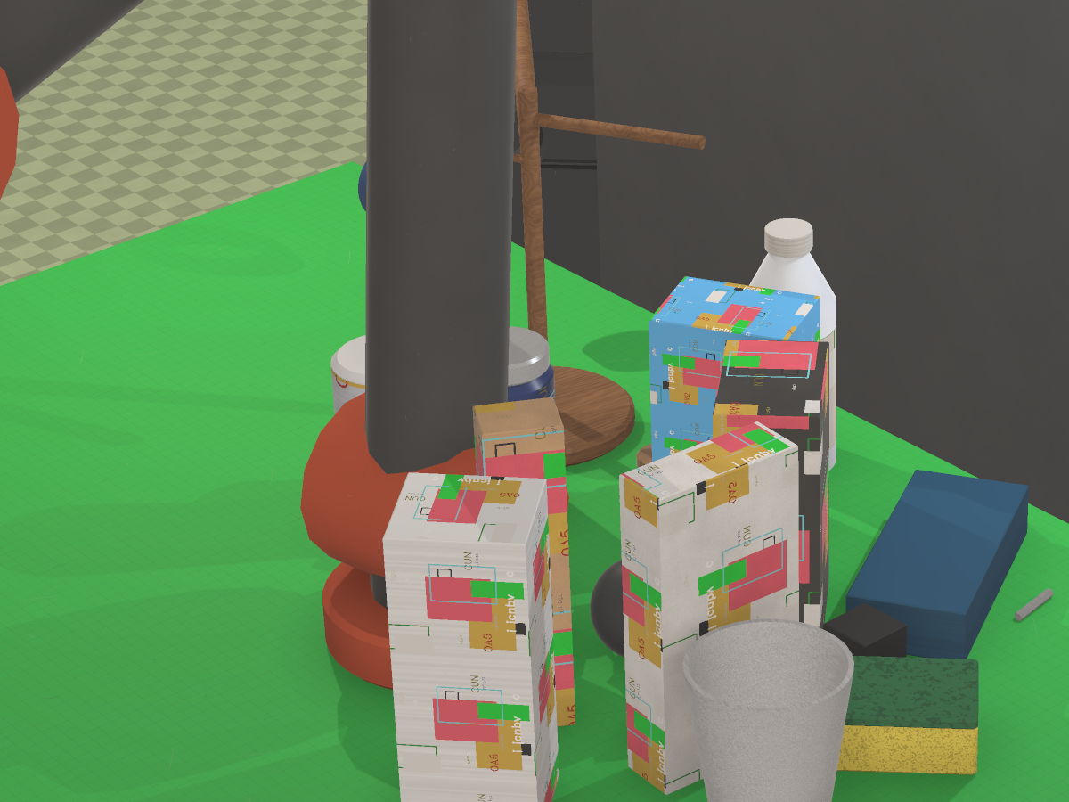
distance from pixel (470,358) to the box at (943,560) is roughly 0.3 m
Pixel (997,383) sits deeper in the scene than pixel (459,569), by 0.8 m.
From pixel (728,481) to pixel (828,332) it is 0.4 m.
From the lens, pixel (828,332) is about 2.2 m away.
